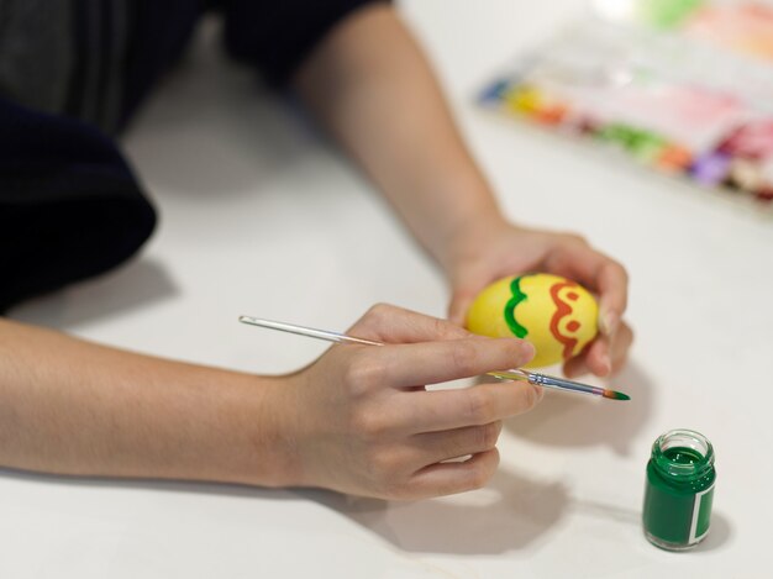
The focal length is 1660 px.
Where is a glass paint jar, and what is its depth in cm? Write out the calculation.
Location: (679, 490)
Opposite edges: (673, 549), (685, 430)
Size in pixels = √((685 − 673)² + (549 − 430)²) = 120 px
Real size ≈ 5.0 cm
Depth = focal length × real size ÷ size in pixels = 1660 × 5.0 ÷ 120 = 69.2 cm
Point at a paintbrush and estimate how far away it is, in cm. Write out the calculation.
Location: (501, 375)
Opposite edges: (238, 320), (627, 398)
Size in pixels = √((627 − 238)² + (398 − 320)²) = 397 px
Real size ≈ 16.7 cm
Depth = focal length × real size ÷ size in pixels = 1660 × 16.7 ÷ 397 = 69.8 cm
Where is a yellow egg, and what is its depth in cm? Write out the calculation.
Location: (537, 315)
Opposite edges: (472, 305), (597, 326)
Size in pixels = √((597 − 472)² + (326 − 305)²) = 127 px
Real size ≈ 5.7 cm
Depth = focal length × real size ÷ size in pixels = 1660 × 5.7 ÷ 127 = 74.5 cm
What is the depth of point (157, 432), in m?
0.730
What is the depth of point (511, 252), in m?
0.811
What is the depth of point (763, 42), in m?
1.031
